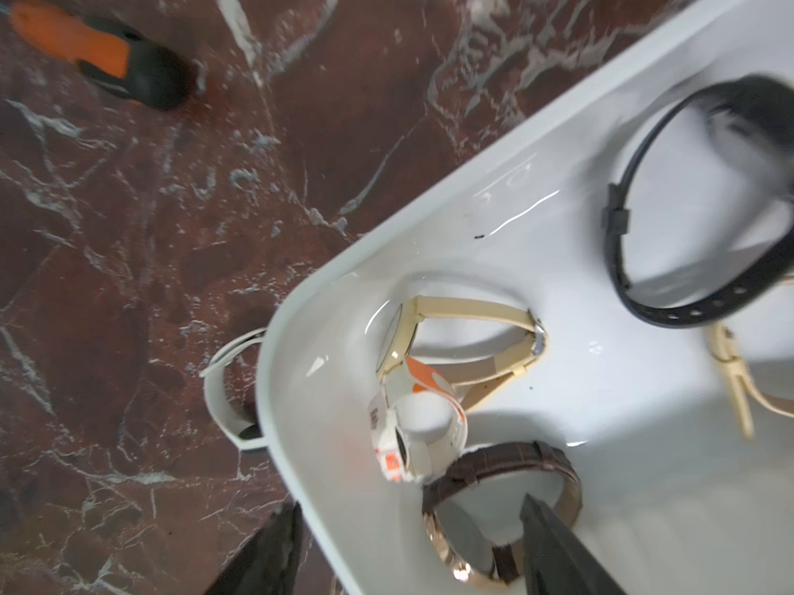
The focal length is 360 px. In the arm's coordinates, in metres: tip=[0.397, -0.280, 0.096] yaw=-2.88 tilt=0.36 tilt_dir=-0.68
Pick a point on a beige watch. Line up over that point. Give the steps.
Beige watch: pixel (483, 375)
Going straight down, the gripper lands at: (448, 389)
Error right in the picture ≈ 0.018 m
Error up in the picture ≈ 0.014 m
Picture right, in the arm's axes = (cos(yaw), sin(yaw)) = (cos(-2.88), sin(-2.88)) = (-0.966, -0.259)
Picture up, in the arm's axes = (-sin(yaw), cos(yaw)) = (0.259, -0.966)
Move = error right × picture right + error up × picture up = 0.018 × (-0.966, -0.259) + 0.014 × (0.259, -0.966) = (-0.014, -0.018) m
Target = tip + move = (0.397, -0.280) + (-0.014, -0.018) = (0.383, -0.298) m
Distance to move = √((-0.014)² + (-0.018)²) = 0.023 m
Lined up before moving (within 0.02 m)? 0.023 ≥ 0.02, so no
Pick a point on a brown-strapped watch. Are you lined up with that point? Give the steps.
Brown-strapped watch: pixel (491, 566)
Going straight down, the gripper lands at: (448, 389)
Error right in the picture ≈ 0.024 m
Error up in the picture ≈ -0.070 m
Picture right, in the arm's axes = (cos(yaw), sin(yaw)) = (cos(-2.88), sin(-2.88)) = (-0.966, -0.259)
Picture up, in the arm's axes = (-sin(yaw), cos(yaw)) = (0.259, -0.966)
Move = error right × picture right + error up × picture up = 0.024 × (-0.966, -0.259) + (-0.070) × (0.259, -0.966) = (-0.041, 0.061) m
Target = tip + move = (0.397, -0.280) + (-0.041, 0.061) = (0.356, -0.219) m
Distance to move = √((-0.041)² + 0.061²) = 0.073 m
Lined up (within 0.02 m)? 0.073 ≥ 0.02, so no
